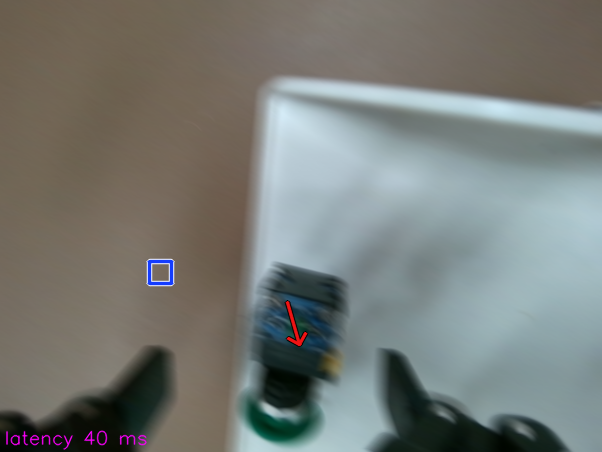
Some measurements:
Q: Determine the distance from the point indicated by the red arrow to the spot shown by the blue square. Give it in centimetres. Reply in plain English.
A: 15.6 centimetres
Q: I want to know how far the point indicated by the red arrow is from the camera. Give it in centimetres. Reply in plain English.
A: Looks like 18.1 centimetres.
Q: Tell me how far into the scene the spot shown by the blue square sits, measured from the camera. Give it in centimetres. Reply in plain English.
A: That's 28.8 centimetres.
